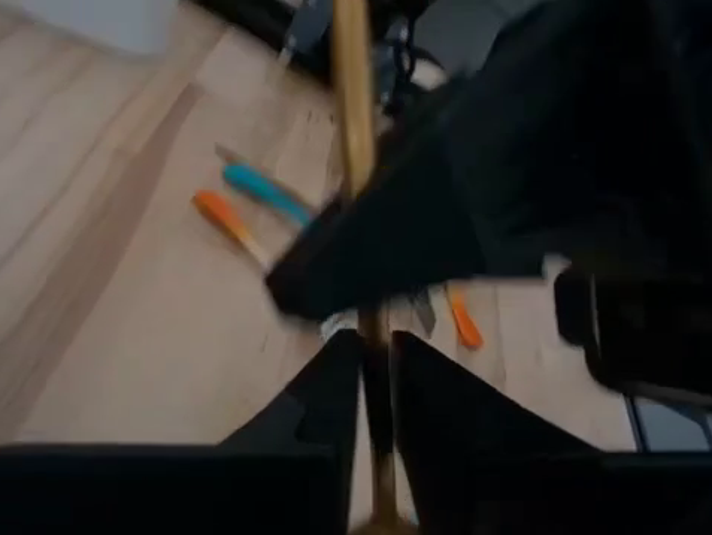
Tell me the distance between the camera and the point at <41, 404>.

21.7 cm.

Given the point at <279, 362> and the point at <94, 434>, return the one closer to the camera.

The point at <94, 434>.

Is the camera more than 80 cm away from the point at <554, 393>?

No.

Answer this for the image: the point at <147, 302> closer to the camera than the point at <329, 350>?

No.

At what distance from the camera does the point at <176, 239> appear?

30.6 cm.

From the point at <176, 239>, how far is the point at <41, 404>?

12.5 cm.

